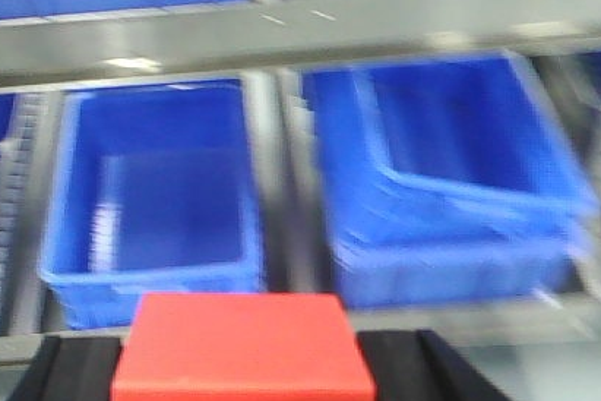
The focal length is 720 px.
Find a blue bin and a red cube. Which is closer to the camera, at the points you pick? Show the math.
Blue bin: at (155, 201), depth: about 137.1 cm
Red cube: at (243, 392), depth: about 9.1 cm
Comparison: 9.1 < 137.1
Closer to the camera: red cube
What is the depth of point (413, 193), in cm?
99.5
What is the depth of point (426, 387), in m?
0.10
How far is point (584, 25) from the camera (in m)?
0.87
